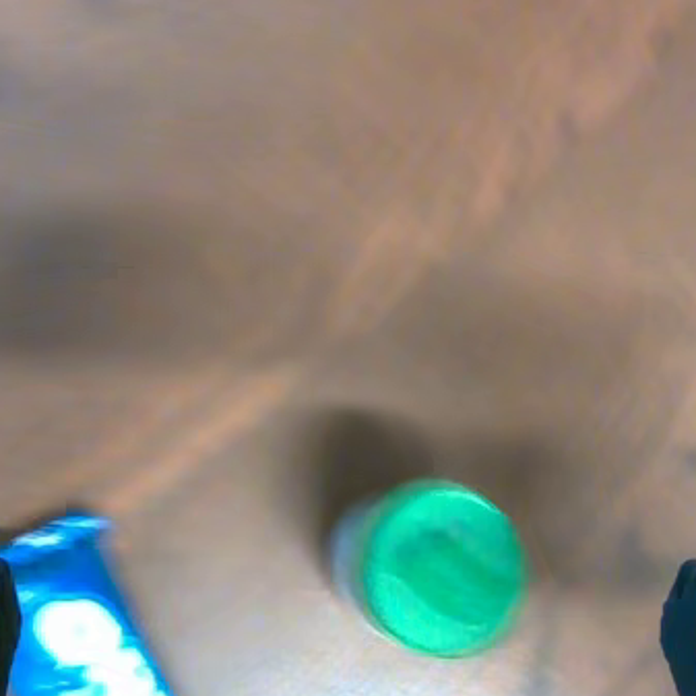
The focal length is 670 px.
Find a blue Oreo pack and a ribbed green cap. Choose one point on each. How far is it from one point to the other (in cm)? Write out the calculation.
Blue Oreo pack: pixel (85, 676), depth ≈ 29.6 cm
Ribbed green cap: pixel (443, 575), depth ≈ 27.1 cm
Offset across the image ≈ 16.4 cm
Depth offset = 29.6 - 27.1 = 2.5 cm
Straight-line distance = sqrt(offset across the image^2 + depth offset^2) = sqrt(16.4^2 + 2.5^2) = 16.6 cm
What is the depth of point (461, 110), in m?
0.462
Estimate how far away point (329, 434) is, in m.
0.375
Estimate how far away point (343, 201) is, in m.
0.426
